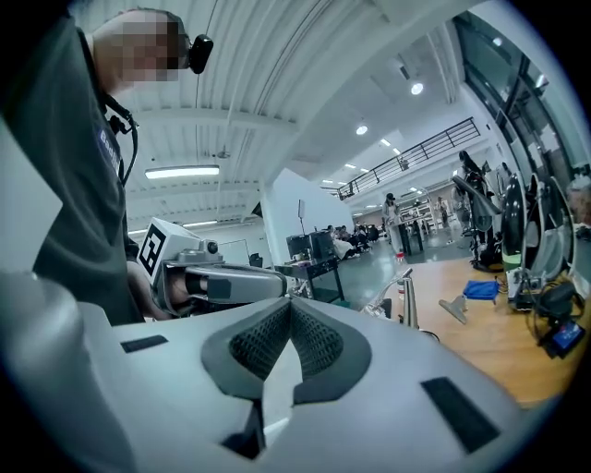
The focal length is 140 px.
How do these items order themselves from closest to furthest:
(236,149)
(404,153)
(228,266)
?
(228,266)
(236,149)
(404,153)

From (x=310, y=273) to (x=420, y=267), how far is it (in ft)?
3.669

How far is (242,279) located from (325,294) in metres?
2.079

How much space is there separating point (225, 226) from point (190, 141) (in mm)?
3459

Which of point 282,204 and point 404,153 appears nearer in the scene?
point 282,204

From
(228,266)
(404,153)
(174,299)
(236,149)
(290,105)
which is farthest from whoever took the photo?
(404,153)

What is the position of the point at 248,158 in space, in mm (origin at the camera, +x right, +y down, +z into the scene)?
(-883, -1469, 2447)

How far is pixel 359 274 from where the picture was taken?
266.6 centimetres

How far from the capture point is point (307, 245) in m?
3.403

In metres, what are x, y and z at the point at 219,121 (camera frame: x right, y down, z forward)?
(-0.906, -1.361, 1.293)

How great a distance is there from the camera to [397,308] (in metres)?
0.501

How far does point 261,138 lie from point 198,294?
8.322ft

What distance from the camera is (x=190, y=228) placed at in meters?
4.250

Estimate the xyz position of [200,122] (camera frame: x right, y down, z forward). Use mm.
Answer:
(-1108, -1324, 1202)

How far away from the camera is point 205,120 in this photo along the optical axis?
1204mm

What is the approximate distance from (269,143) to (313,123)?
895 millimetres

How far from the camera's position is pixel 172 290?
12.1 centimetres

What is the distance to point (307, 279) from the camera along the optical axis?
1.637 m

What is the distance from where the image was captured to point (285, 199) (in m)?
3.584

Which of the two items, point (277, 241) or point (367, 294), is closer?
point (367, 294)

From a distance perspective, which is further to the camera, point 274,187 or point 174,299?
point 274,187

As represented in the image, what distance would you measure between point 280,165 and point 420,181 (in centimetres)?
524.5

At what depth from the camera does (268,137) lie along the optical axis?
6.639 ft
